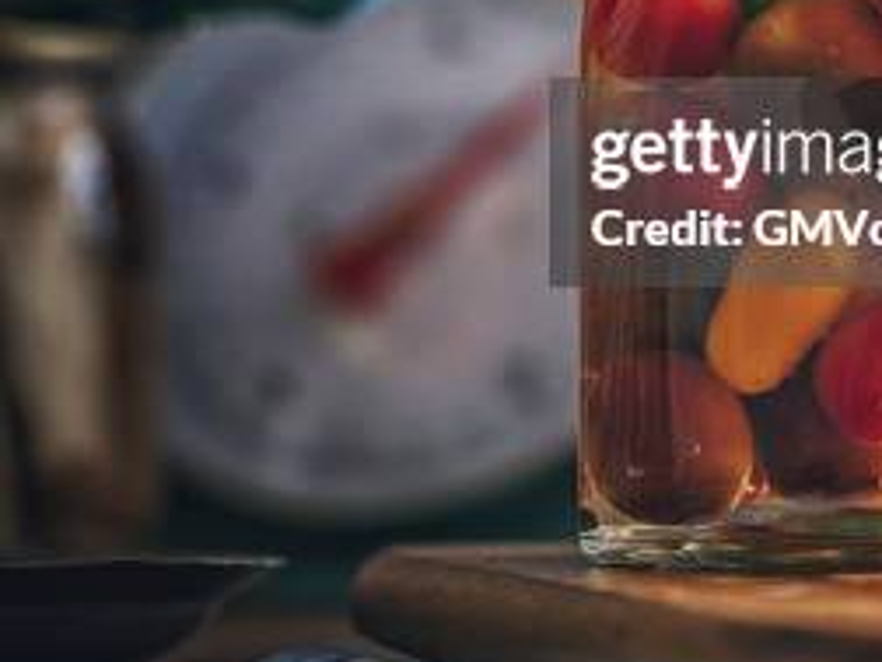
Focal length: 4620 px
The maximum extent of the red pointer needle is roughly 0.1 m.
Measured from the camera, the kitchen scale is 1.6 m away.
